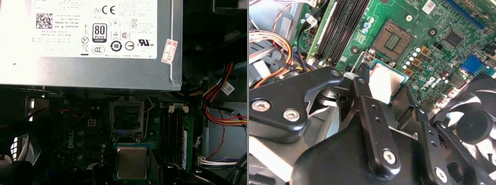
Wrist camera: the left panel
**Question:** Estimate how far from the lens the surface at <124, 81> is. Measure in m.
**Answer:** 0.093 meters

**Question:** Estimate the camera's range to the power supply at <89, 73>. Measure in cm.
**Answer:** 9.3 centimeters

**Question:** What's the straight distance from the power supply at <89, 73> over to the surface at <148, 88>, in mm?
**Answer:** 37 millimeters

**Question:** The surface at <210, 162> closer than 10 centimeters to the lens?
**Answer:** no

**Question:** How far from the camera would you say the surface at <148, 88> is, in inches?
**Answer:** 3.7 inches

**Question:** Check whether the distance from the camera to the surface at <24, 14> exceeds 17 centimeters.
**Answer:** no

